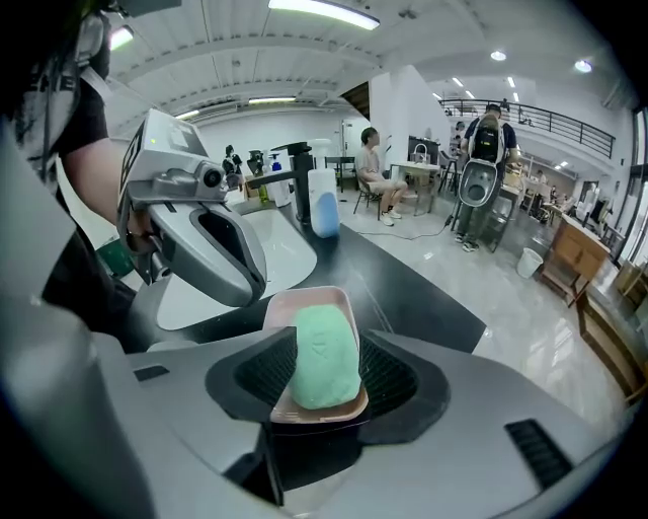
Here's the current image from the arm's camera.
- Is the spot at pixel (218, 145) more distant from the camera than 210cm? Yes or no?
- Yes.
- Is the spot at pixel (190, 253) more distant from the camera than 4.6cm? Yes or no?
- Yes.
- Is the spot at pixel (271, 285) more distant from the camera than 10cm? Yes or no?
- Yes.
- Is the spot at pixel (225, 141) more distant from the camera than 200cm? Yes or no?
- Yes.
- Is the spot at pixel (324, 192) more distant from the camera than 40cm? Yes or no?
- No.
- Is the spot at pixel (425, 203) more distant from the camera than 400cm? Yes or no?
- No.
- What is the distance between the camera and the spot at pixel (191, 331)?
- It's about 14.4cm away.
- what's the real distance the spot at pixel (191, 331) to the spot at pixel (324, 192)
- Estimated: 27.8cm.
